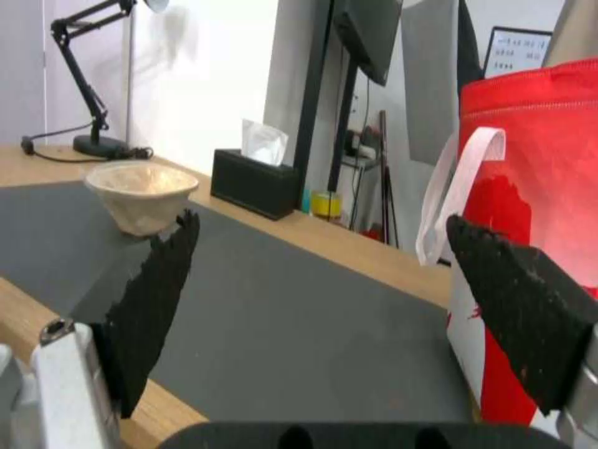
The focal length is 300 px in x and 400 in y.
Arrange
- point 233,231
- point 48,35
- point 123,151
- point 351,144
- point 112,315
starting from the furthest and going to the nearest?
1. point 351,144
2. point 48,35
3. point 123,151
4. point 233,231
5. point 112,315

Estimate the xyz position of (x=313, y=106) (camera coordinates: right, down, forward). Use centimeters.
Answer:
(5.3, -29.0, 99.2)

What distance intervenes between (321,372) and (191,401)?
14.4 centimetres

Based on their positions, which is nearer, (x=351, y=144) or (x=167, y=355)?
(x=167, y=355)

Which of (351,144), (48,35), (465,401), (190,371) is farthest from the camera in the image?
(351,144)

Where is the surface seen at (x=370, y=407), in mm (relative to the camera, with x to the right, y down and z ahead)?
(78, 145, 328)

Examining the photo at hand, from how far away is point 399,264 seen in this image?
707 mm

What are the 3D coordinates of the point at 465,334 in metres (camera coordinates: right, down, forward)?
(0.183, 0.088, 0.332)

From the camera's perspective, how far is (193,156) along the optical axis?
1.048 m

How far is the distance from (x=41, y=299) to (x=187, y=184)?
1.005 ft

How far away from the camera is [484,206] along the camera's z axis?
302 mm

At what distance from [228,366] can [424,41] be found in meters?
1.741

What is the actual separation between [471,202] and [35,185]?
0.753 meters

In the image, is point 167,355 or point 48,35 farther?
point 48,35

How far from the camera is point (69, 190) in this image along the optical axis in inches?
24.64

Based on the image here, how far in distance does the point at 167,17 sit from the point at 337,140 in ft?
2.706

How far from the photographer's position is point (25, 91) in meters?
1.195

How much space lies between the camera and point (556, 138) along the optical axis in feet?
0.822

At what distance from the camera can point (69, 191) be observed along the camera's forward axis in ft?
2.053

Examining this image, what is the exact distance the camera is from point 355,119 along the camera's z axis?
2933 mm

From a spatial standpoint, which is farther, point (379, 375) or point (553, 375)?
point (379, 375)

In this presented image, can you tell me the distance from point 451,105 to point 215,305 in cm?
152.5

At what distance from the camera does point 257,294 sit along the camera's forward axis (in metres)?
0.462
